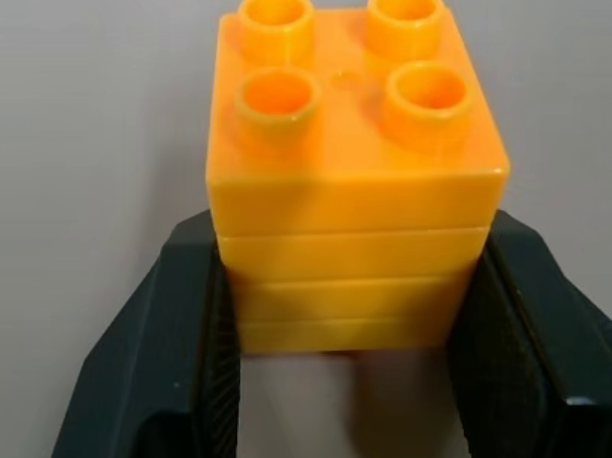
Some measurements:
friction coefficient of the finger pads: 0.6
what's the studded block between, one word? Jaws
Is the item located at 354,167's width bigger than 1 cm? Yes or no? Yes.
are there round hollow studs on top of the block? Yes, there are round hollow studs on top of it.
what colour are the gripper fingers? The gripper fingers are black.
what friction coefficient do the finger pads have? The finger pads have a friction coefficient of 0.6.
